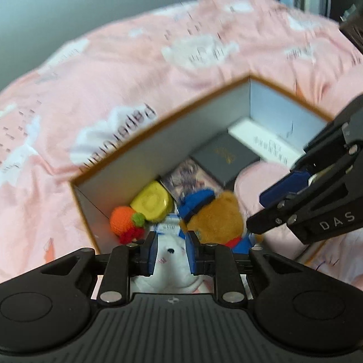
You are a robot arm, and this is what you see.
1. Please verify whether the lens is less than 60 centimeters from the pink bedspread at [60, 111]. True or false?
true
2. Please verify whether the lens is less than 60 centimeters from the spot at [3, 266]. True or false?
true
3. Please verify whether the lens is less than 20 centimeters from the spot at [122, 139]. True or false?
false
4. Please verify whether the lens is less than 63 centimeters from the spot at [67, 82]. True or false?
true
5. Please verify whether the lens is less than 30 centimeters from the spot at [144, 15]. True or false?
false
6. Please verify whether the lens is less than 61 centimeters from the spot at [233, 105]. True or false?
true
